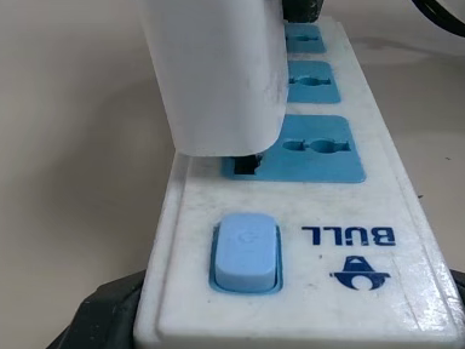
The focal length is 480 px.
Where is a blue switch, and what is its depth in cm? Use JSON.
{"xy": [245, 255], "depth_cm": 8.5}
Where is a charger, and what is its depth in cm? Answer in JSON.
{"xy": [210, 51], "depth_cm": 8.0}
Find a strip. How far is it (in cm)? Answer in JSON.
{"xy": [306, 281], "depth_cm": 8.6}
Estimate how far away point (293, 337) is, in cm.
7.8
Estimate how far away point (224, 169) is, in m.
0.111
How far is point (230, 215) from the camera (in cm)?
9.3
